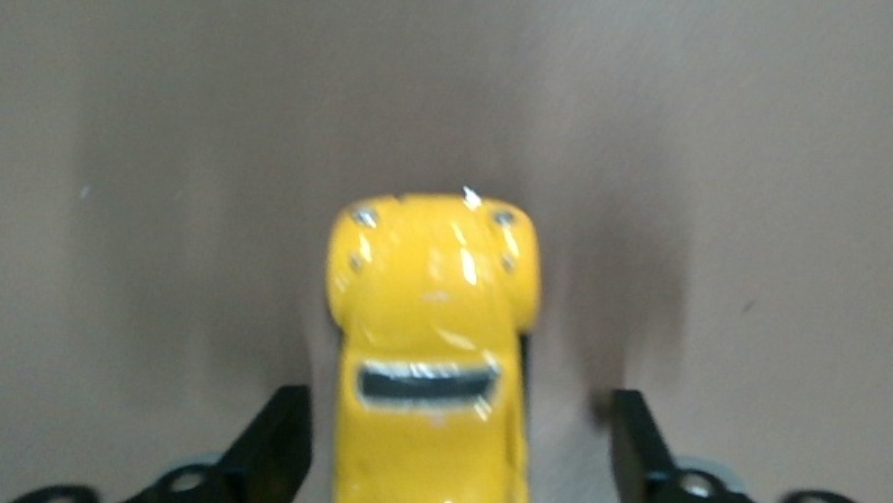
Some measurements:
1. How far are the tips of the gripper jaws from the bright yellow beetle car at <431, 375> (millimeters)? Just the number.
54
